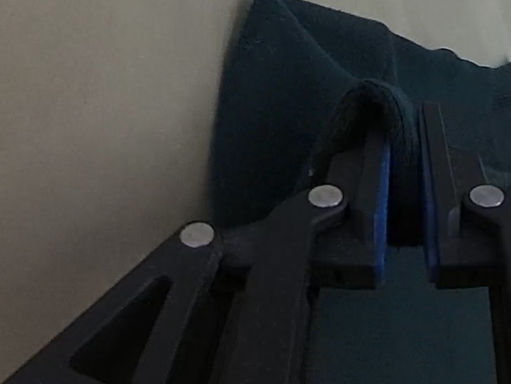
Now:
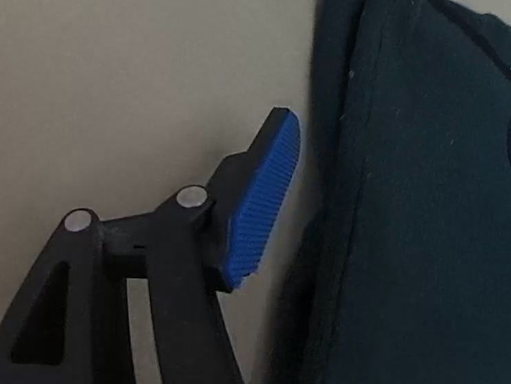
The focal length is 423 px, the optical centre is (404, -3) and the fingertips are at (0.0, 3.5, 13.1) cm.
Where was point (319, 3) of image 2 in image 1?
[231, 47]
